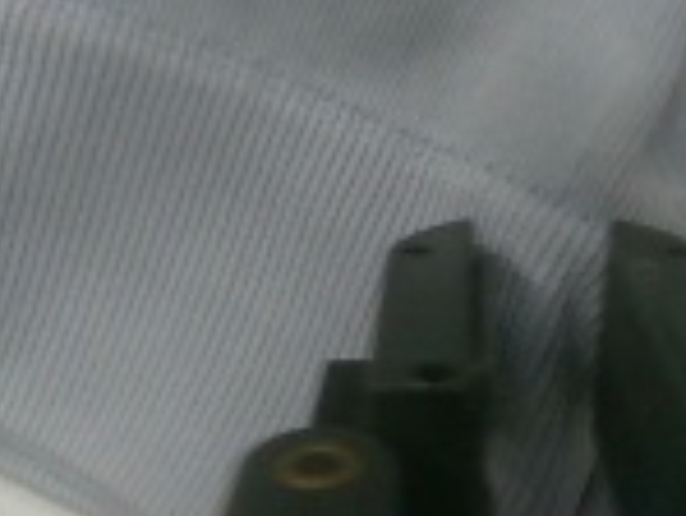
The spot at pixel (126,338) is how far from the camera? Use mm.
102
Find the garment. Give the pixel, then the depth in mm.
(158,52), 96 millimetres
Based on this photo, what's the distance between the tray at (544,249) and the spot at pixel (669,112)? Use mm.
no tray in view
